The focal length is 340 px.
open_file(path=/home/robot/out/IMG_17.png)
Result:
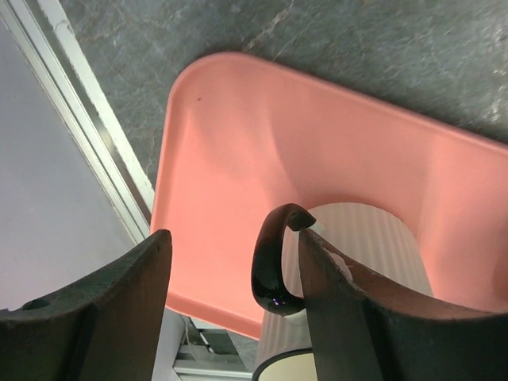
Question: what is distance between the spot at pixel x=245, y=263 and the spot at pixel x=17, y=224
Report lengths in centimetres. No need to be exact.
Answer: 16cm

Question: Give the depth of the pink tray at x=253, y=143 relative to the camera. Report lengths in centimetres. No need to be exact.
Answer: 19cm

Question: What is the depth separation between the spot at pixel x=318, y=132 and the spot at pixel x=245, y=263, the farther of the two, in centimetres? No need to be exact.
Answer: 7cm

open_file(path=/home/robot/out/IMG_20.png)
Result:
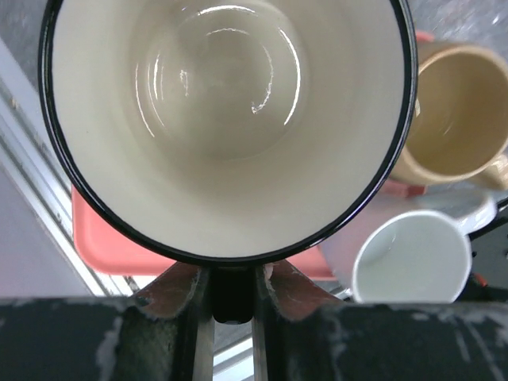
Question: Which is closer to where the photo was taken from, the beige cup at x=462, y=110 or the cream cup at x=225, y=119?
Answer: The cream cup

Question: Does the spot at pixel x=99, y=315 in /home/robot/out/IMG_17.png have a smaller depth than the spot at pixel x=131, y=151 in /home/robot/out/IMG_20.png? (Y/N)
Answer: Y

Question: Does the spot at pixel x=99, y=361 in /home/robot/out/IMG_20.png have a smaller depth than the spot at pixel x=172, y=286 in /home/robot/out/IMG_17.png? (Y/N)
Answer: Y

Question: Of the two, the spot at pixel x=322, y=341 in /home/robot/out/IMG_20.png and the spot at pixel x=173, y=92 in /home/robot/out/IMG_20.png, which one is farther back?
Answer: The spot at pixel x=173, y=92 in /home/robot/out/IMG_20.png

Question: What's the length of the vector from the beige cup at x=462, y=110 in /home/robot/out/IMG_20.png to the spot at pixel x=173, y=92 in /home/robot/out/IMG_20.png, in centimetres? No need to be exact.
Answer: 22cm

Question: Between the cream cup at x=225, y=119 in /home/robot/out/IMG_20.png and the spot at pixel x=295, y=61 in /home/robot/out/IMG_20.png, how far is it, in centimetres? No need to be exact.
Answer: 3cm

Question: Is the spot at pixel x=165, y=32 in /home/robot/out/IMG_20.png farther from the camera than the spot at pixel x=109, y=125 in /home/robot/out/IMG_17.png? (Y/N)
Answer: N

